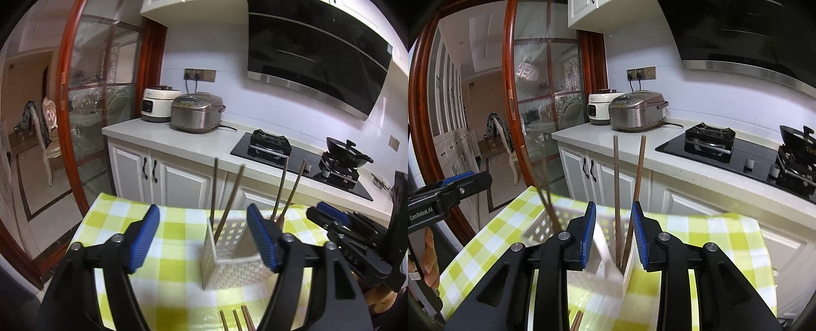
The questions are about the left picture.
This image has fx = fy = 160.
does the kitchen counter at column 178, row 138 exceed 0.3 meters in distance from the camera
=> Yes.
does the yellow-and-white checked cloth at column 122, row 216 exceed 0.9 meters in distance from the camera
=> No.
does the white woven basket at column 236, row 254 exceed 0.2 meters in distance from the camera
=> Yes.
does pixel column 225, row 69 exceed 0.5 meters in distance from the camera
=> Yes.
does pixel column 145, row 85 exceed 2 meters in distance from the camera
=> No.
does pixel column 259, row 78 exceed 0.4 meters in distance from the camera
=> Yes.
